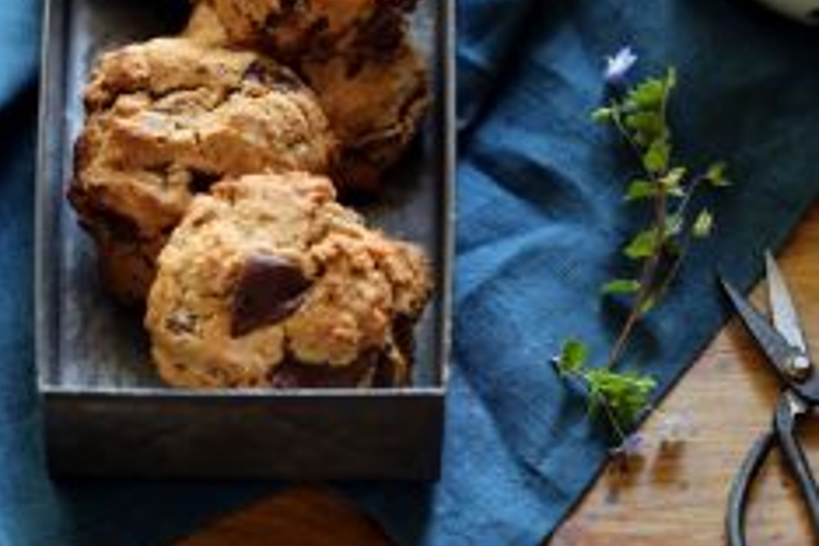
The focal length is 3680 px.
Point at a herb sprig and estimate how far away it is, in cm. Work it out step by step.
Location: (645, 246)
Opposite edges: (614, 449), (670, 68)
Apparent span = sqrt((670 - 614)**2 + (449 - 68)**2) = 385 px
True span ~ 9.5 cm
Distance from the camera = focal length * true span / apparent span = 3680 * 9.5 / 385 = 90.8 cm
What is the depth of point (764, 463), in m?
0.883
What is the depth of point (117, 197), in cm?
86.1
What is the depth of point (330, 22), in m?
0.878
